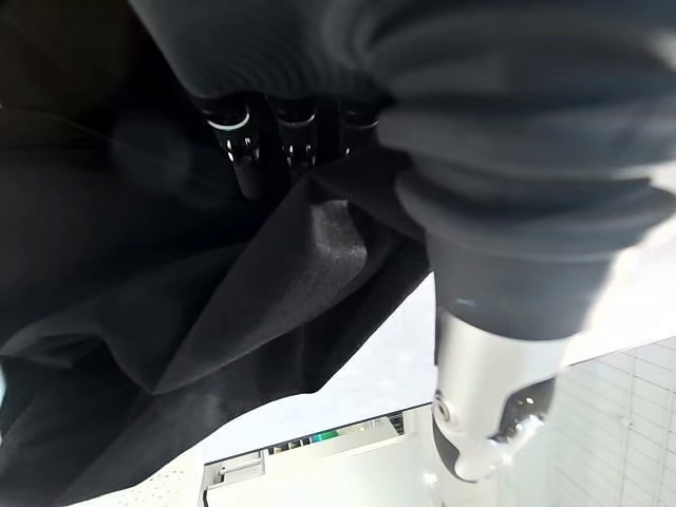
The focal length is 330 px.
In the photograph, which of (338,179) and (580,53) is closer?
(580,53)

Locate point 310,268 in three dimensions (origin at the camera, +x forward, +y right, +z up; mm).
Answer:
(87, -10, 1)

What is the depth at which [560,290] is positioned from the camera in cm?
5.5

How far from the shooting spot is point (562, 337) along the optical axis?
0.063 metres

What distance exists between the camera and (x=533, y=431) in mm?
78

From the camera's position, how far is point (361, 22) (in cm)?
5.6

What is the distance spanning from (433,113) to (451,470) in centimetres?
9.2

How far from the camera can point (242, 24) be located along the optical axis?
0.061 meters

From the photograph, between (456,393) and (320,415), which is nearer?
(456,393)

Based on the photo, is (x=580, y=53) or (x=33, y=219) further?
(x=33, y=219)

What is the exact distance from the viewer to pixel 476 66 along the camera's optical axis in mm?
45

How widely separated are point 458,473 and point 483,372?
0.133 feet

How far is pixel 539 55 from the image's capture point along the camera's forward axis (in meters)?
0.044

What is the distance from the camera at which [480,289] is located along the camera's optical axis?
0.060 m

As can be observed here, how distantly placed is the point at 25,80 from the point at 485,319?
0.164 m

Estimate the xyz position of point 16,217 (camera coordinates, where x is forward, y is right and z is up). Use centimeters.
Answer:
(11.4, -11.6, 1.9)

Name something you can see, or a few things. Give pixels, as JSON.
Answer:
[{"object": "cloth", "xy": [158, 318]}]
